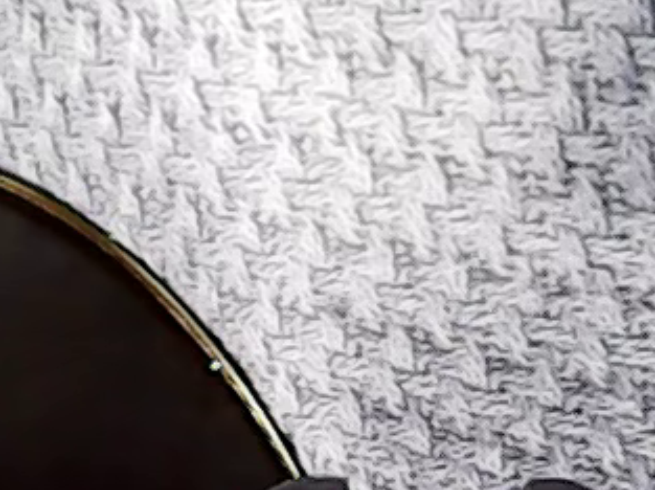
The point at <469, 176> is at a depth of 12.2 cm.
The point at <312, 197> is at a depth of 13.5 cm.
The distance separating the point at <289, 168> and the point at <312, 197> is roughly 0.4 cm.
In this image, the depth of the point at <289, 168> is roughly 13.6 cm.
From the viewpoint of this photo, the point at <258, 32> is 13.2 cm away.
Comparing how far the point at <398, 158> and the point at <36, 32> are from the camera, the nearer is the point at <398, 158>.
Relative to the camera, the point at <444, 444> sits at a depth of 13.5 cm.
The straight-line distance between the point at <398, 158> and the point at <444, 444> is 3.5 cm.
